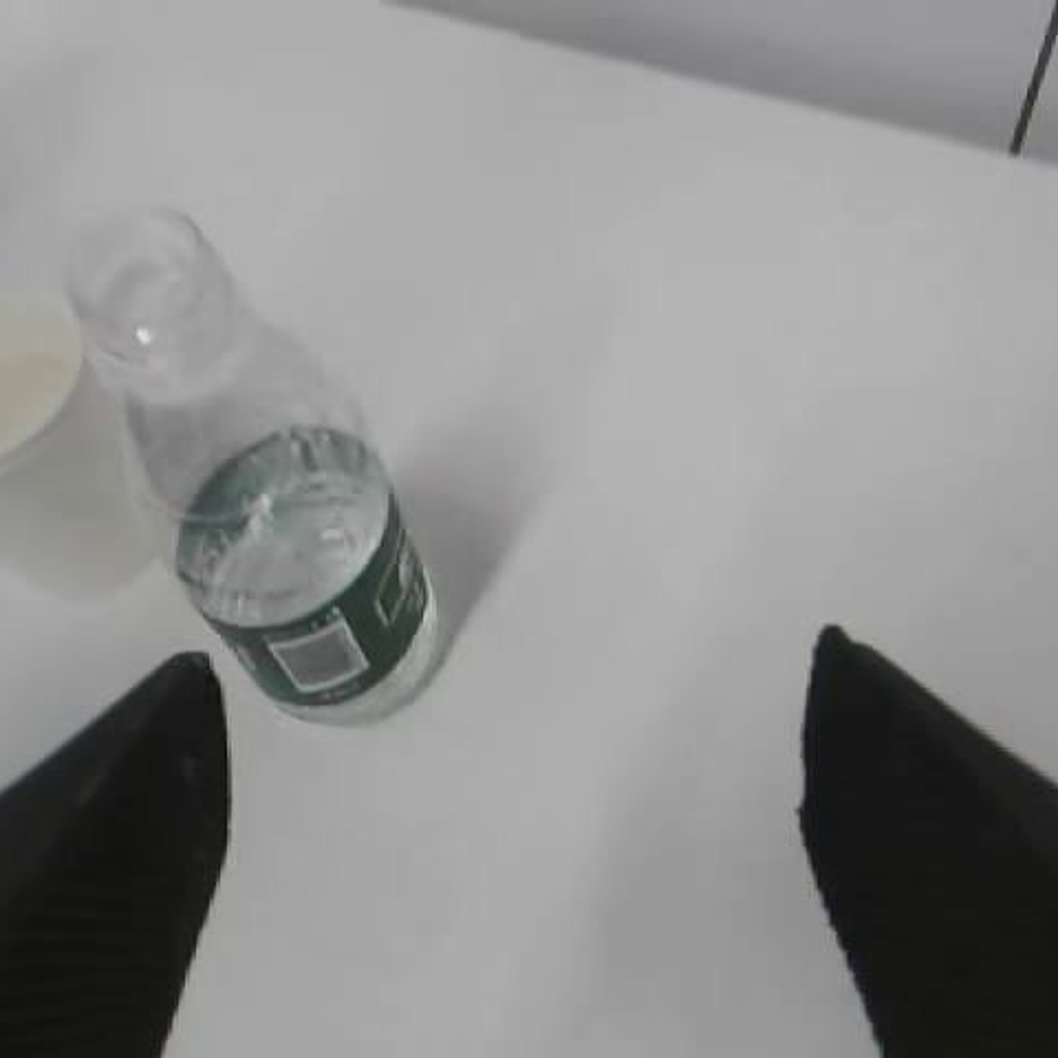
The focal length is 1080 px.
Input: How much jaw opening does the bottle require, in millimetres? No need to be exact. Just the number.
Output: 57
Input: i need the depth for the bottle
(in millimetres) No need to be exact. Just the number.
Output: 250
